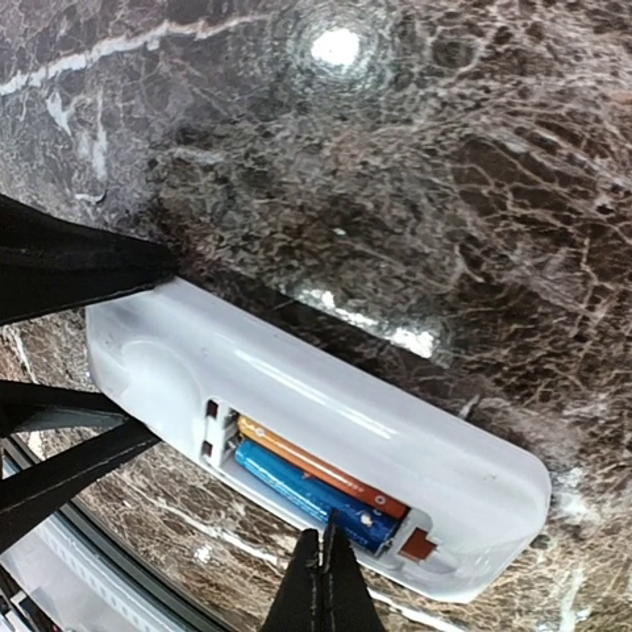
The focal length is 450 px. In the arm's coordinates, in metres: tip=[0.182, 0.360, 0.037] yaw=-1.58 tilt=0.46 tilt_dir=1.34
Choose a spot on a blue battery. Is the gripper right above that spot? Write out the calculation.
Blue battery: at (366, 526)
Spot straight below the gripper: (363, 482)
Gap right in the image: about 0.008 m
Gap up in the image: about 0.006 m (measured in the arm's xy plane; from this camera angle, the point appears below the landing spot)
Image right, in the arm's axes = (cos(yaw), sin(yaw)) = (cos(-1.58), sin(-1.58)) = (-0.009, -1.000)
Image up, in the arm's axes = (-sin(yaw), cos(yaw)) = (1.000, -0.009)
Move = gap right * image right + gap up * image up = 0.008 * (-0.009, -1.000) + 0.006 * (1.000, -0.009) = (0.006, -0.008) m
New position = tip + move = (0.182, 0.360) + (0.006, -0.008) = (0.188, 0.352) m
Distance to move = sqrt(0.006^2 + (-0.008)^2) = 0.010 m
Lined up (within 0.02 m)? 0.010 < 0.02, so yes
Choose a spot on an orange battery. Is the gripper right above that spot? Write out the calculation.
Orange battery: at (275, 444)
Spot straight below the gripper: (363, 482)
Gap right in the image: about -0.015 m
Gap up in the image: about 0.020 m
Image right, in the arm's axes = (cos(yaw), sin(yaw)) = (cos(-1.58), sin(-1.58)) = (-0.009, -1.000)
Image up, in the arm's axes = (-sin(yaw), cos(yaw)) = (1.000, -0.009)
Move = gap right * image right + gap up * image up = -0.015 * (-0.009, -1.000) + 0.020 * (1.000, -0.009) = (0.020, 0.015) m
New position = tip + move = (0.182, 0.360) + (0.020, 0.015) = (0.202, 0.375) m
Distance to move = sqrt(0.020^2 + 0.015^2) = 0.025 m
Lined up (within 0.02 m)? 0.025 >= 0.02, so no
